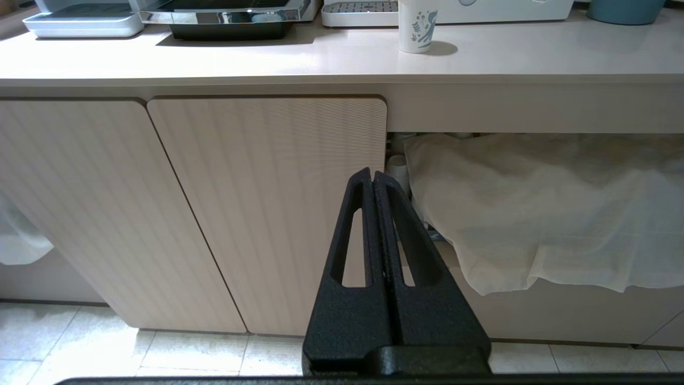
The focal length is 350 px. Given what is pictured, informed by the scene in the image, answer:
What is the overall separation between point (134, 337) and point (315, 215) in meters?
0.90

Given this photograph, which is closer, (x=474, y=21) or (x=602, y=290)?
(x=474, y=21)

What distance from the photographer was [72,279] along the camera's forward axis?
3.896 feet

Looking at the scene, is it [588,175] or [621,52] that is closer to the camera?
[621,52]

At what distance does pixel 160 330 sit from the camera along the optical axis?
3.907ft

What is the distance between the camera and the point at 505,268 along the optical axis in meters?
0.86

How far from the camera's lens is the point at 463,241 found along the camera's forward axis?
85.5cm

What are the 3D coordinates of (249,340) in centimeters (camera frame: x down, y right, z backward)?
(47.8, -30.8, -115.6)

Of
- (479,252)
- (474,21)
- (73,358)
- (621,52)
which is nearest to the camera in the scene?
(621,52)

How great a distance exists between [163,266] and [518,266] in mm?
908

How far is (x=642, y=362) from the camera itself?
41.46 inches

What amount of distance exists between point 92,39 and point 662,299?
1487 millimetres

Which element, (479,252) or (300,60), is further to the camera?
(479,252)

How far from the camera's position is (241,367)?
1093 mm

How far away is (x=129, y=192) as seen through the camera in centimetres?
74.0

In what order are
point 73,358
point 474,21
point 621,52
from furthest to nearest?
1. point 73,358
2. point 474,21
3. point 621,52

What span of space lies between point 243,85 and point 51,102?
0.35 m

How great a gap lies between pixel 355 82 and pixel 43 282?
135.3 cm

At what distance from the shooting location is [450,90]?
21.65 inches

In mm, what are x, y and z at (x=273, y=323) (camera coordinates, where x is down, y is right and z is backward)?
(396, -214, -1083)

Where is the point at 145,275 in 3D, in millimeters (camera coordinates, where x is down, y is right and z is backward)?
(218, -541, -954)

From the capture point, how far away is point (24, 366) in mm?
1136

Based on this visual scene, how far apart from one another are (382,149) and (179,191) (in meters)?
0.43
